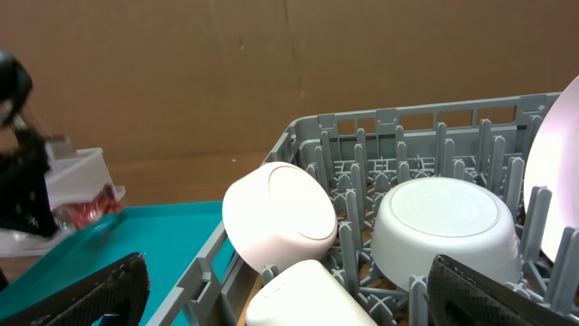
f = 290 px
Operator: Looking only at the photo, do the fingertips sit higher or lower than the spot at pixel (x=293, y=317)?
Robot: Higher.
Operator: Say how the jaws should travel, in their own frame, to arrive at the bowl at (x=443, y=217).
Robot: Right 12.0 centimetres, down 6.2 centimetres, forward 11.6 centimetres.
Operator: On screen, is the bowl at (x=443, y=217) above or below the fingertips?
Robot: Above.
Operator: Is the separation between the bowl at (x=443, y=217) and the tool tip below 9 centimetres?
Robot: No.
